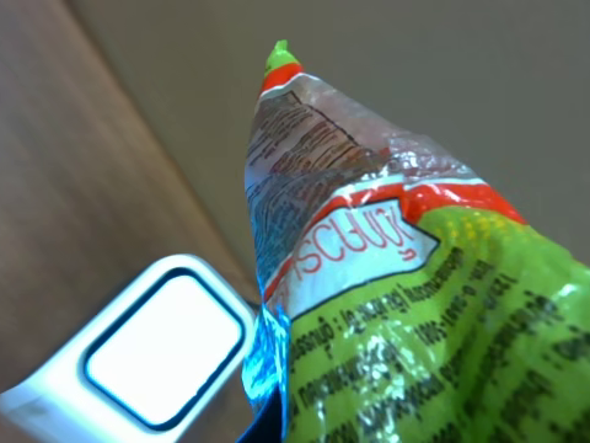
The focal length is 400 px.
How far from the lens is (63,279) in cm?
28.6

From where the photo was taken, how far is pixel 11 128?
0.956 feet

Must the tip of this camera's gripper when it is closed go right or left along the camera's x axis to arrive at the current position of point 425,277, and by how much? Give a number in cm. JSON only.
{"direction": "right", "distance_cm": 1.8}

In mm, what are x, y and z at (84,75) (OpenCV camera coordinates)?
(-171, -119, 339)

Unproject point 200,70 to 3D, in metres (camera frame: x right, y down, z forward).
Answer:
(-0.068, -0.111, 0.299)

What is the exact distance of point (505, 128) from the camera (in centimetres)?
19.8

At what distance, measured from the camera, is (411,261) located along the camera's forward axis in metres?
0.079

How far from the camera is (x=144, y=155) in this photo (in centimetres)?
35.5

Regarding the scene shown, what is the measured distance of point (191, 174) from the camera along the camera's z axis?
0.368 metres

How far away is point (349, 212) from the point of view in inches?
3.39

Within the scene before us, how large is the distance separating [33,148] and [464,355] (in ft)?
1.061

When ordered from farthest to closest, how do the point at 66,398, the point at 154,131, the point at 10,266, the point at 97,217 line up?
the point at 154,131 → the point at 97,217 → the point at 10,266 → the point at 66,398

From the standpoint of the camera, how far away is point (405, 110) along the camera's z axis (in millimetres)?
223

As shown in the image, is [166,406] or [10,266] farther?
[10,266]

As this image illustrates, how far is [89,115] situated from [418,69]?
262 millimetres

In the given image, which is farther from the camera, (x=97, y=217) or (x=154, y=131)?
(x=154, y=131)

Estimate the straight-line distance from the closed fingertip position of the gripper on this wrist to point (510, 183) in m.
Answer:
0.168

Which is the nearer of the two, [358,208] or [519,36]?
[358,208]

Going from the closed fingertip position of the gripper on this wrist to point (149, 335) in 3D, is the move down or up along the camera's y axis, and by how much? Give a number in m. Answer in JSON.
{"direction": "down", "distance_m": 0.031}

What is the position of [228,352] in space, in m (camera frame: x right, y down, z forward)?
(-0.042, 0.084, 0.261)

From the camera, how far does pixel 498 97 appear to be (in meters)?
0.193

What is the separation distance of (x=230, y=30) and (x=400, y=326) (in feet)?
0.825

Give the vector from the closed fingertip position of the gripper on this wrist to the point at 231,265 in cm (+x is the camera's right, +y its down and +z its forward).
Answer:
(-6.7, 0.7, 29.0)

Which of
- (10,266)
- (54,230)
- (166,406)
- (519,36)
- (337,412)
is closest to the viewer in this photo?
(337,412)

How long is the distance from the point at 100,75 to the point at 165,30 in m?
0.085

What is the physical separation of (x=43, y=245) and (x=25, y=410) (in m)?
0.105

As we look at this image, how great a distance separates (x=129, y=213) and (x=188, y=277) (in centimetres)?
11.2
